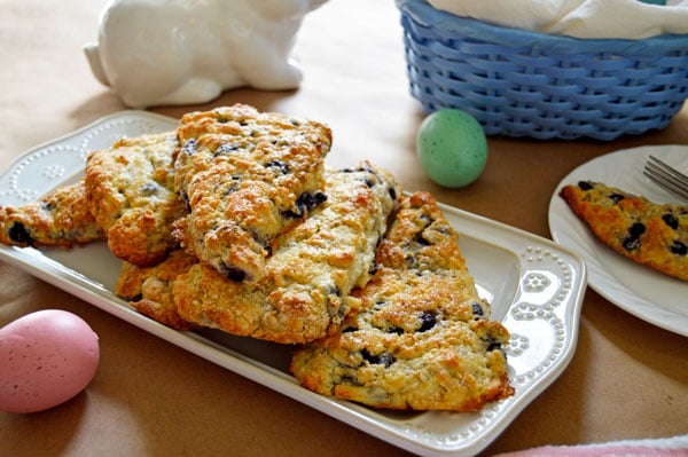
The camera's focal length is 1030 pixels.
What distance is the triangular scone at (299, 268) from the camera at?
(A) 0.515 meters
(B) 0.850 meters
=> (A) 0.515 meters
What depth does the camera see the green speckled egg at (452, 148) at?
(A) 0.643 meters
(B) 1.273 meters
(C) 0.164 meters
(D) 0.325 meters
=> (A) 0.643 meters
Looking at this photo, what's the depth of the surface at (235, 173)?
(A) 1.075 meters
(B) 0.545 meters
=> (B) 0.545 meters
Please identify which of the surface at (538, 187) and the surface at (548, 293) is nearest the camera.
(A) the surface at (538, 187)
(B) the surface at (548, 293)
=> (B) the surface at (548, 293)
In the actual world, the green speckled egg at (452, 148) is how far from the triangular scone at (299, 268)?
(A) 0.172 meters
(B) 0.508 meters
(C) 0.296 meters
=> (A) 0.172 meters
